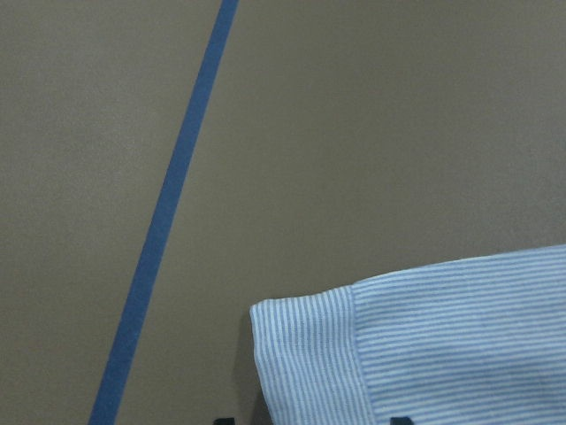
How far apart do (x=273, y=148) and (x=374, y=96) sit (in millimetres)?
66

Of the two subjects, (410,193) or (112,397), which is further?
(410,193)

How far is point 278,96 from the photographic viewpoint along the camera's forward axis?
22.9 centimetres

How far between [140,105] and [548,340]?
228mm

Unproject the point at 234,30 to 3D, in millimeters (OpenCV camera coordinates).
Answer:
(-29, -111, 249)

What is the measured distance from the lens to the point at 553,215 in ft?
0.661

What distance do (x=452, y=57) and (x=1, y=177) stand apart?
255 mm

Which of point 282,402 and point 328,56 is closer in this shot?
point 282,402

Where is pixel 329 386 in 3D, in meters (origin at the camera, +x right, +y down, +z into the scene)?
(0.018, 0.068, 0.162)

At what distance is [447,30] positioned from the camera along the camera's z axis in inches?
9.90

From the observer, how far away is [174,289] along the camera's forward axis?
0.602 ft

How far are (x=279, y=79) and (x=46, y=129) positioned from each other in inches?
5.06

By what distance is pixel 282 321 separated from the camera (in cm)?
17.1

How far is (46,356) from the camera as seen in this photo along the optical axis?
171mm

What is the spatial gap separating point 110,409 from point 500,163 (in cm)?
21.5

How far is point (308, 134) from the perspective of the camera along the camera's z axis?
0.718 feet

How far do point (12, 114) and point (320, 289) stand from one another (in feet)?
0.617

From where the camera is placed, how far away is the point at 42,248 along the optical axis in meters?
0.190

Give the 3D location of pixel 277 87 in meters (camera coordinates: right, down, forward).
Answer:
(-0.004, -0.072, 0.231)

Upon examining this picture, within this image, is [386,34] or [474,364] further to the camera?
[386,34]

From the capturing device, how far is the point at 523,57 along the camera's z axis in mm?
243

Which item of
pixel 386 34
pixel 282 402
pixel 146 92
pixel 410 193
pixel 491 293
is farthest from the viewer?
pixel 386 34

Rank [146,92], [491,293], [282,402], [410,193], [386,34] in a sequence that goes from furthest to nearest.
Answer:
[386,34], [146,92], [410,193], [491,293], [282,402]
